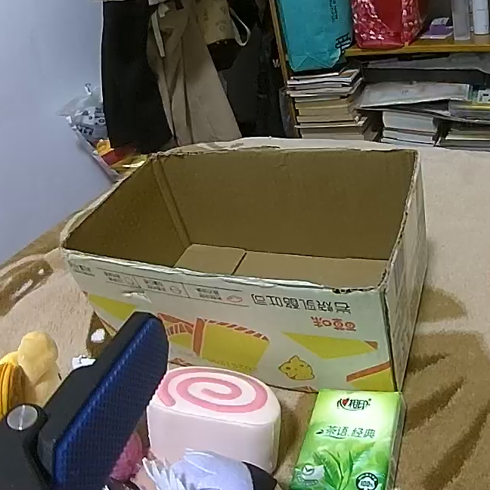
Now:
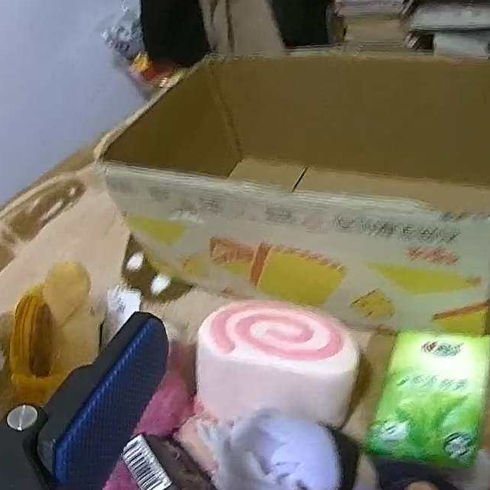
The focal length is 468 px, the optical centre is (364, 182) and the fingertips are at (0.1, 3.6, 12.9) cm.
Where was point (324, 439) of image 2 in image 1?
[243, 472]
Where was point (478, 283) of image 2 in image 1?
[376, 347]
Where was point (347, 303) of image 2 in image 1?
[274, 368]
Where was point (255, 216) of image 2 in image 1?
[191, 294]
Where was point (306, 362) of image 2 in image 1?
[236, 415]
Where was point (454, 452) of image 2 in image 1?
[364, 489]
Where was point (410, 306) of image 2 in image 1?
[326, 369]
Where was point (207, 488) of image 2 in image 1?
out of view
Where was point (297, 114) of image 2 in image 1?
[234, 204]
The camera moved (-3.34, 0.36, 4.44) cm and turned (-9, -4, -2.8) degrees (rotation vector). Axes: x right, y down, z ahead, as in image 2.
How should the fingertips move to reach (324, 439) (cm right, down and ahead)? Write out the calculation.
In image 1: (243, 472)
Lens distortion: too large to triangulate
Estimated depth: about 15.9 cm
Right of the camera: about -1.6 cm
Down from the camera: about 9.9 cm
From the fingertips = (right, down, depth) - fingertips = (-1.6, 9.9, 15.9) - (0.1, 3.6, 12.9) = (-1.7, 6.3, 3.0) cm
Would closing now pinch that exact spot? no
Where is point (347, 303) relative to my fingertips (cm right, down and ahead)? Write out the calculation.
In image 1: (274, 368)
Lens distortion: too large to triangulate
Estimated depth: about 26.1 cm
Right of the camera: about -1.0 cm
Down from the camera: about 6.9 cm
From the fingertips = (right, down, depth) - fingertips = (-1.0, 6.9, 26.1) - (0.1, 3.6, 12.9) = (-1.1, 3.3, 13.2) cm
Would closing now pinch that exact spot? no
